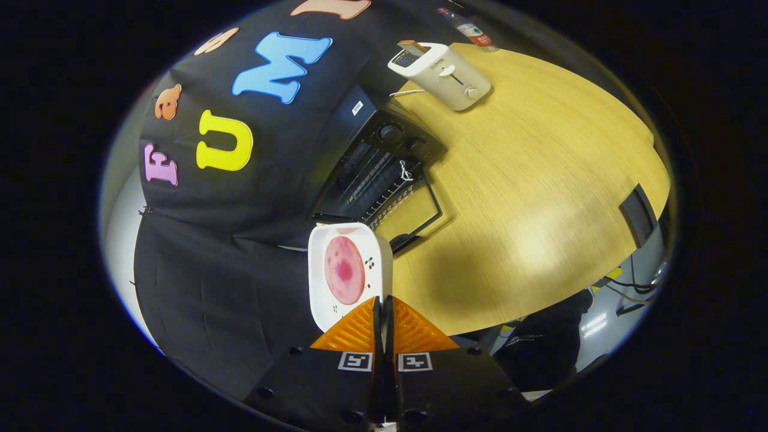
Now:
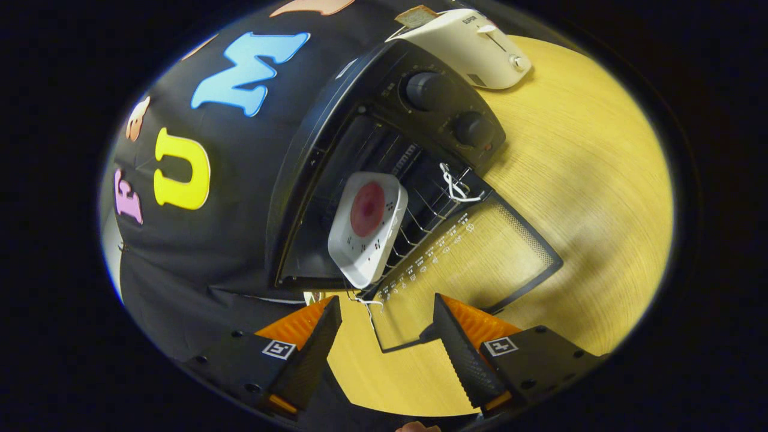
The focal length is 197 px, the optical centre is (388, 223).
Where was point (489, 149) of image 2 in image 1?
[430, 153]
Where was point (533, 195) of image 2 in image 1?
[450, 180]
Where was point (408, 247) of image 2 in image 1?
[383, 199]
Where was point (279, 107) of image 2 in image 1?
[310, 97]
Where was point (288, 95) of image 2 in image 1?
[317, 88]
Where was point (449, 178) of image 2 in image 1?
[403, 168]
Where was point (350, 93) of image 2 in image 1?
[358, 135]
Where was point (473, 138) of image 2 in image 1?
[413, 151]
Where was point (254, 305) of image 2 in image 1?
[272, 250]
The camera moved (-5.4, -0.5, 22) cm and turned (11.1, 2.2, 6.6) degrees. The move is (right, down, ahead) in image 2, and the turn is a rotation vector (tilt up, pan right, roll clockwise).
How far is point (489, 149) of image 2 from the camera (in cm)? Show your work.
In image 1: (430, 153)
Lens distortion: too large to triangulate
Estimated depth ≈ 17.9 cm
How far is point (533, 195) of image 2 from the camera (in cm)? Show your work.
In image 1: (450, 180)
Lens distortion: too large to triangulate
Estimated depth ≈ 16.7 cm
